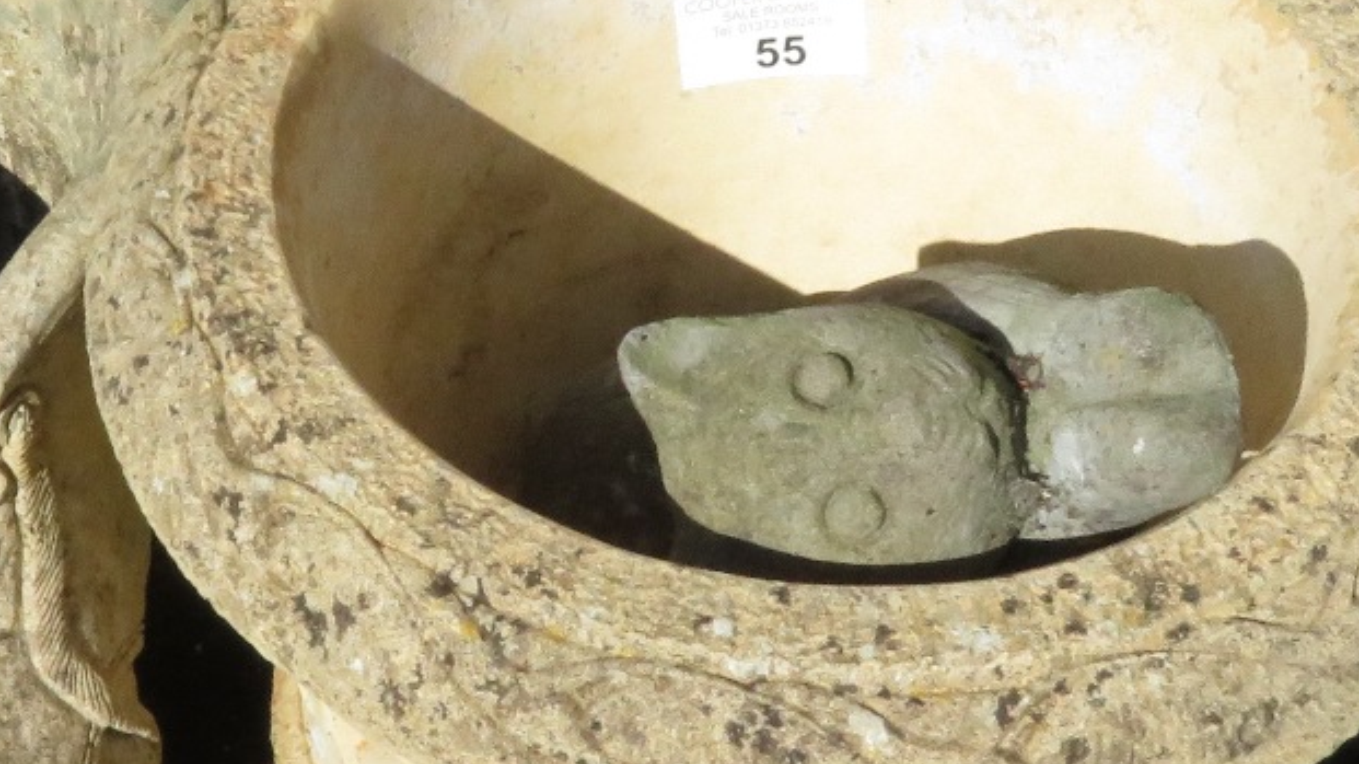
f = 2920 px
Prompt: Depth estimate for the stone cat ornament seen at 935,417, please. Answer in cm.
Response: 68.0 centimetres

